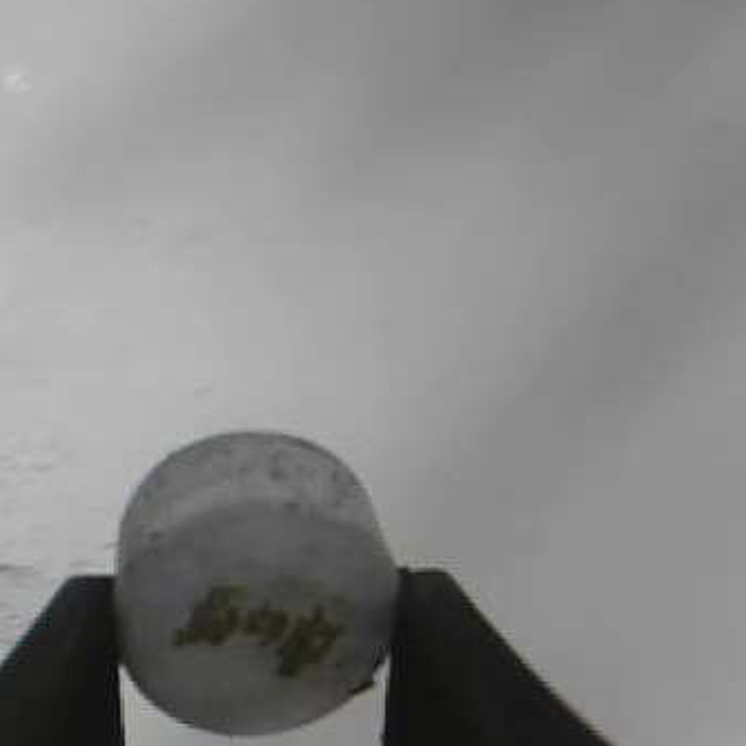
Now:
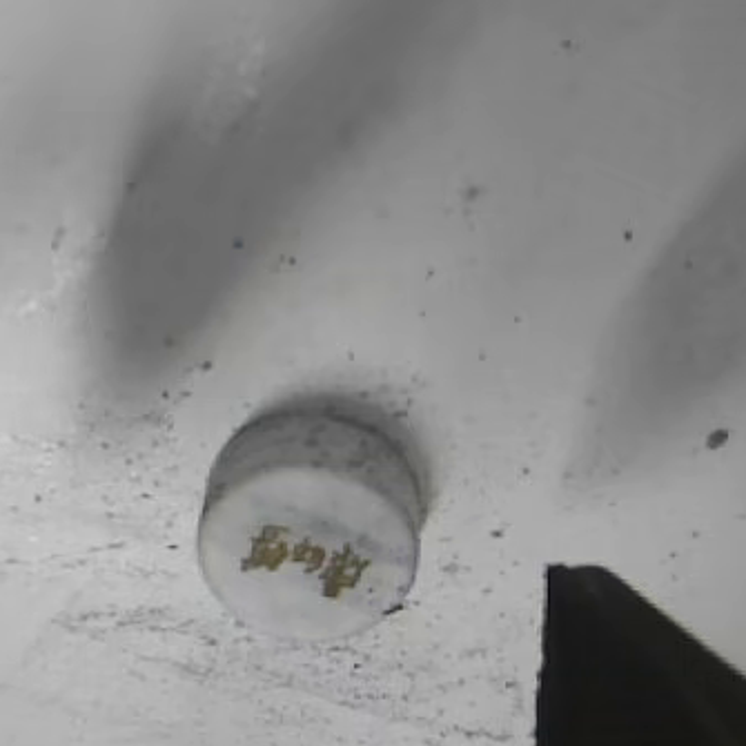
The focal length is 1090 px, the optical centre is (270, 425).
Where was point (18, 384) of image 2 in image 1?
out of view
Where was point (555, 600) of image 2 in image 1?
on the gripper
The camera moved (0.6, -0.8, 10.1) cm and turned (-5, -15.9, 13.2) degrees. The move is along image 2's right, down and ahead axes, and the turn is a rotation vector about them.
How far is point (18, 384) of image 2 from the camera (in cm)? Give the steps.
Match in image 1: out of view, so can't triangulate
Depth by eye ≈ 14.7 cm
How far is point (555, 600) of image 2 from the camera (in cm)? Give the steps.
Match in image 1: it moves with the camera, so can't triangulate
Depth by eye ≈ 11.2 cm
